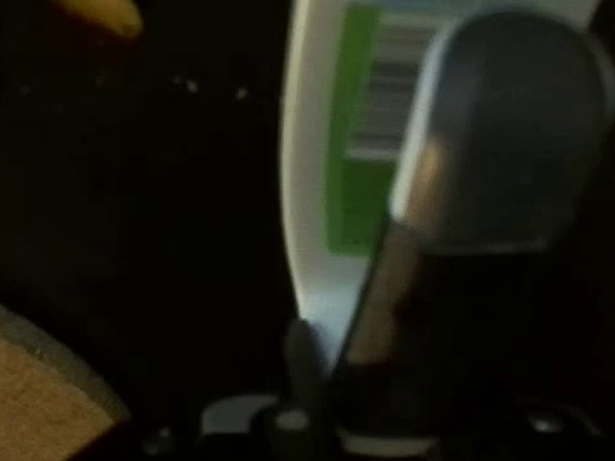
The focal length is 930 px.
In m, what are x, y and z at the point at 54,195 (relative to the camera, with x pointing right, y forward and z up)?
(-0.057, 0.204, 0.008)

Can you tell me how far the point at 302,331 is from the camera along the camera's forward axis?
16.2cm

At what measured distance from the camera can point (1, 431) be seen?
26.8 cm

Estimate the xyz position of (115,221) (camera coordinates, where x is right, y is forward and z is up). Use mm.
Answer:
(-44, 208, 2)

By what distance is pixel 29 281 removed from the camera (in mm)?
228

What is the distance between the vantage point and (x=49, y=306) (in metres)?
0.235

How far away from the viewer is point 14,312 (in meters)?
0.238

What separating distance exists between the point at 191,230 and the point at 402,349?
84 millimetres

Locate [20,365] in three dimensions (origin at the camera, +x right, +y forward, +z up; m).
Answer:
(-0.077, 0.241, -0.036)

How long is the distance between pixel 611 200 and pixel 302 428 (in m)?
0.091

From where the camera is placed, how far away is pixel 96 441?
0.118 metres

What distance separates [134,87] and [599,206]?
9.4 centimetres

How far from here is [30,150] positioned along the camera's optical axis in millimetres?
194

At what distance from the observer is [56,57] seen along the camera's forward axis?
0.573 feet

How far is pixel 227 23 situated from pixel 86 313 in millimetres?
101

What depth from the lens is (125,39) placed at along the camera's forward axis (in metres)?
0.171
